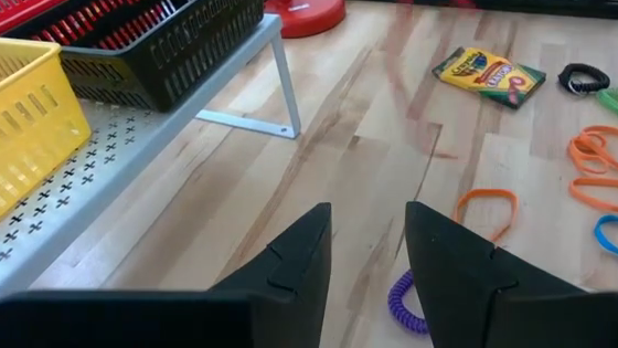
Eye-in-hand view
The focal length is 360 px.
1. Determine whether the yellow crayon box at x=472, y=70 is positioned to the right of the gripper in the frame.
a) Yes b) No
a
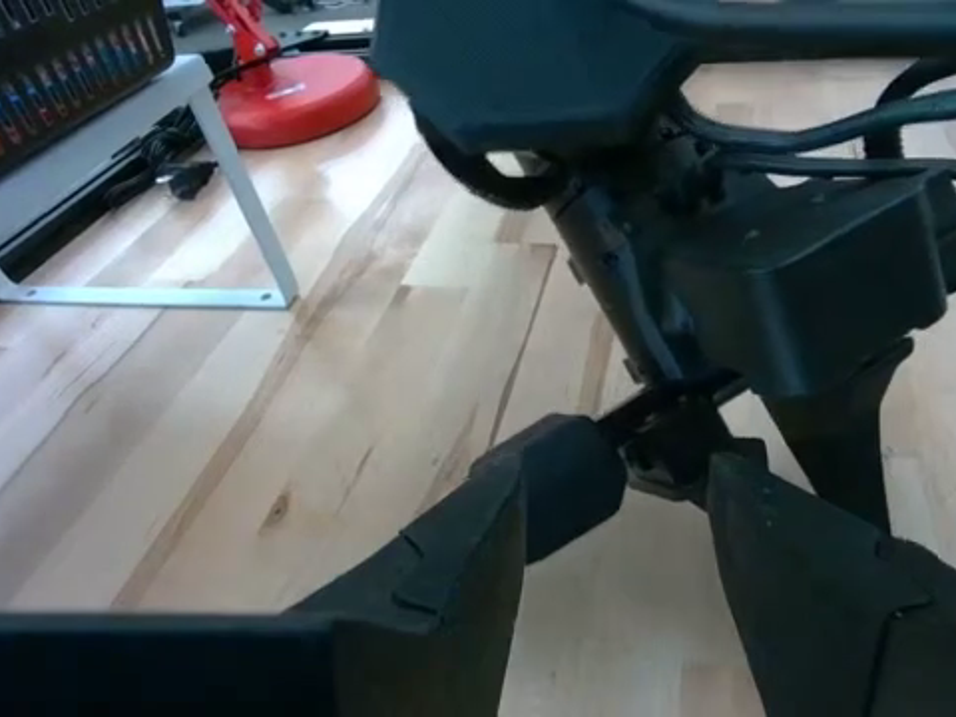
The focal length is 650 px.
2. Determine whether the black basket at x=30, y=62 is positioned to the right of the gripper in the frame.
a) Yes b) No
b
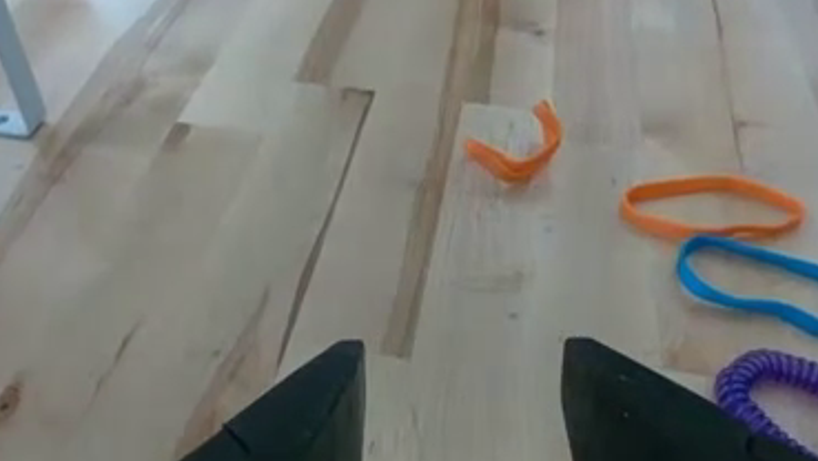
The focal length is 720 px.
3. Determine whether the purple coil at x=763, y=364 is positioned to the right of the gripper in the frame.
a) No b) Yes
b
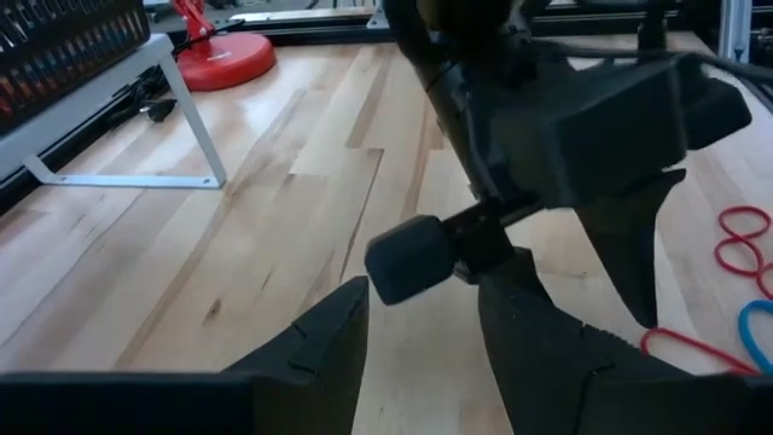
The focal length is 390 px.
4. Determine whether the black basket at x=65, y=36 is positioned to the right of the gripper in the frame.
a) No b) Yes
a
